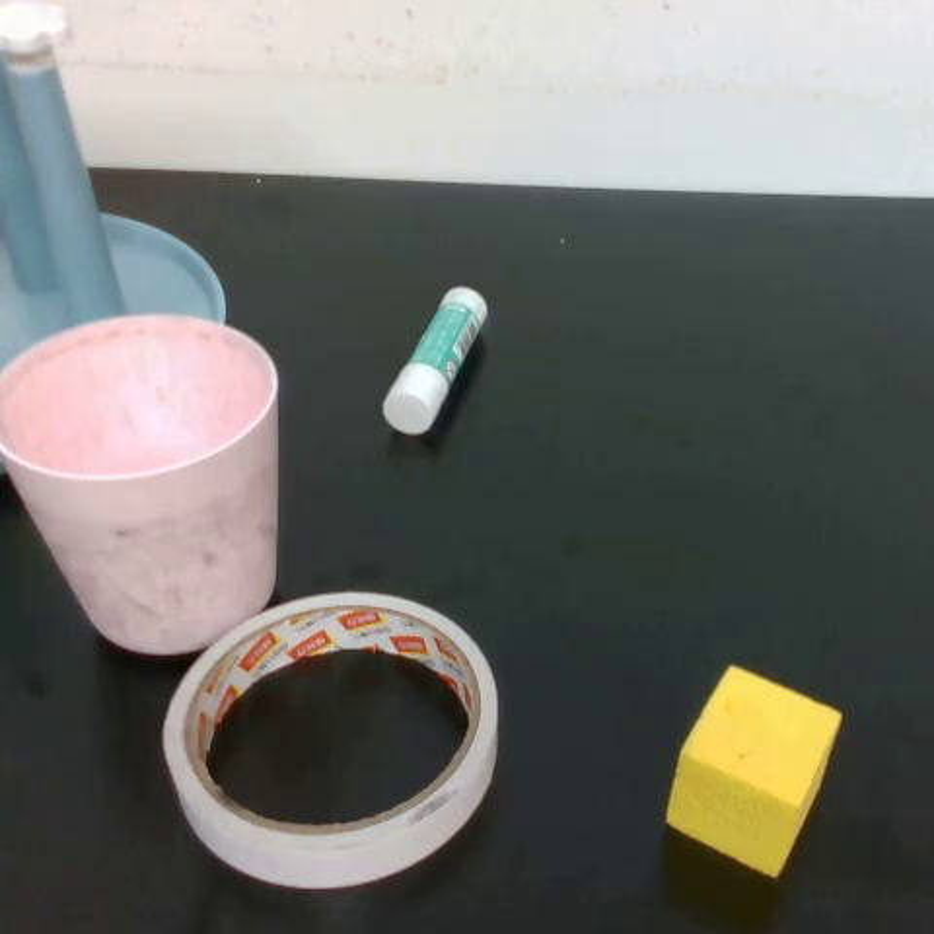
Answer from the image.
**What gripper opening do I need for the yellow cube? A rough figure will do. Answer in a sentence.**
The physical width of the yellow cube comes out to 36 millimetres.

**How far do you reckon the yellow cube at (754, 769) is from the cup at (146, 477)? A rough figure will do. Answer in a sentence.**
The actual distance between the yellow cube and the cup is close to 176 millimetres.

